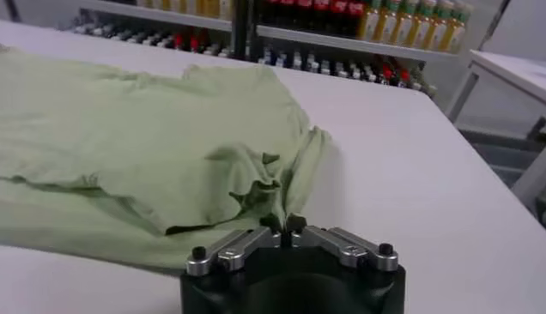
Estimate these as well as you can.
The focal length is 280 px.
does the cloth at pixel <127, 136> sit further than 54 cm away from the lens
No

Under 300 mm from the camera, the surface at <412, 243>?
Yes

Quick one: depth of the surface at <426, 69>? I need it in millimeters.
1561 mm

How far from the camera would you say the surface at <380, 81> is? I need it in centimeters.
130.3 cm

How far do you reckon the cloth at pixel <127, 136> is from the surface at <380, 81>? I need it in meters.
1.228 m

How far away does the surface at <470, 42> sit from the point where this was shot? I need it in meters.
1.156 m

